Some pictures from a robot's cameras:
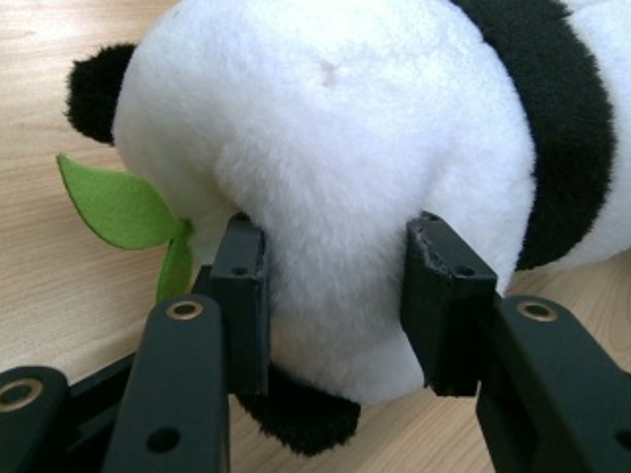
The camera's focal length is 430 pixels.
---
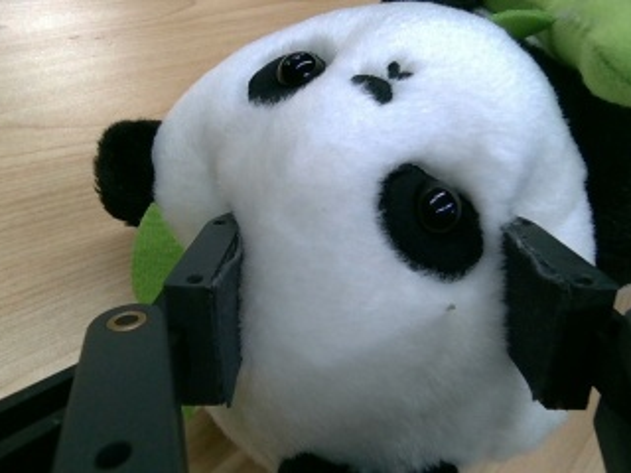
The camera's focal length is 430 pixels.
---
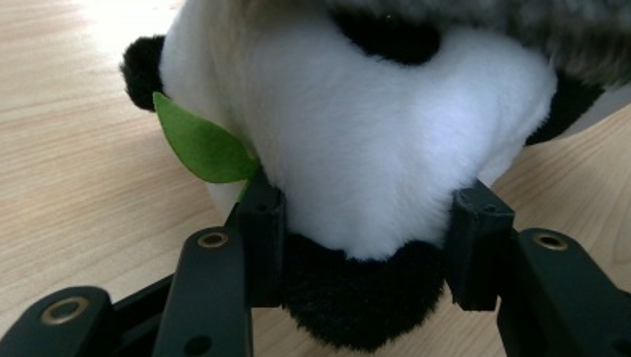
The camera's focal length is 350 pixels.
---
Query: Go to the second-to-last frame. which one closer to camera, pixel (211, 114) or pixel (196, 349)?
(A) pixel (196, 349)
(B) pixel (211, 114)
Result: A
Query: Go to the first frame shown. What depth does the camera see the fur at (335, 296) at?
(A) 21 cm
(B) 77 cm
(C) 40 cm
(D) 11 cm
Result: D
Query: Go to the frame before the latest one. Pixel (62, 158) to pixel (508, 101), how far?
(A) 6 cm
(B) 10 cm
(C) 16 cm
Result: C
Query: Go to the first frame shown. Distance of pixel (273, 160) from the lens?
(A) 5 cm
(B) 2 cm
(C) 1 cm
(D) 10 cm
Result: D
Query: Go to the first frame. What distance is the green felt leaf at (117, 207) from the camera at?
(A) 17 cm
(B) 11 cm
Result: B
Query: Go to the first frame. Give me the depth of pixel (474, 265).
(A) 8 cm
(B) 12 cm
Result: A
